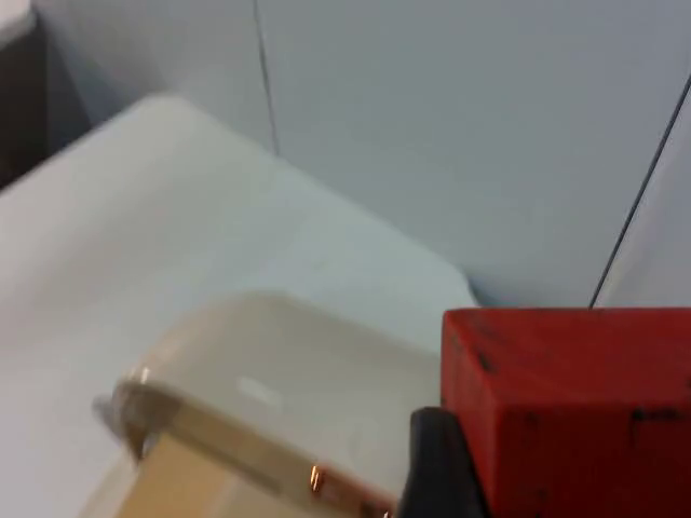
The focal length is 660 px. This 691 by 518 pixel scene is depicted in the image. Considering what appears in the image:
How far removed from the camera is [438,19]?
50.6 cm

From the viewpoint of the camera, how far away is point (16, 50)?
3.322 ft

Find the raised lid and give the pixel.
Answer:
(271, 378)

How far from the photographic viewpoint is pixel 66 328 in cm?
66.2

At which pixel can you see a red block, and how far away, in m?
(571, 378), 0.092 m

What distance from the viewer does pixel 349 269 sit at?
0.696 m

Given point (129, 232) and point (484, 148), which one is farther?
point (129, 232)

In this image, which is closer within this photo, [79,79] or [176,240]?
[176,240]

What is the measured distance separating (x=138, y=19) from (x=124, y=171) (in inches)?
7.56

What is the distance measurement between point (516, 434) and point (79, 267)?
697 mm

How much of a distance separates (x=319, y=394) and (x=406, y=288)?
0.169m

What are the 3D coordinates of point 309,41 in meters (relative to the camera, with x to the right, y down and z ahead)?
(-0.033, -0.224, 0.626)

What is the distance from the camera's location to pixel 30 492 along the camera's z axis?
0.560 meters

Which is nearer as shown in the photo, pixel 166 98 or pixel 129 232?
pixel 129 232

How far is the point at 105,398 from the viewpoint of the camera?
2.008ft

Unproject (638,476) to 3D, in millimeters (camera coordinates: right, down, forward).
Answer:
(38, 26, 85)

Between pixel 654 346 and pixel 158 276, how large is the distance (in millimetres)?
645

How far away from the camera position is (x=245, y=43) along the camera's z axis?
0.700 m

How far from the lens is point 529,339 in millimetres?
108
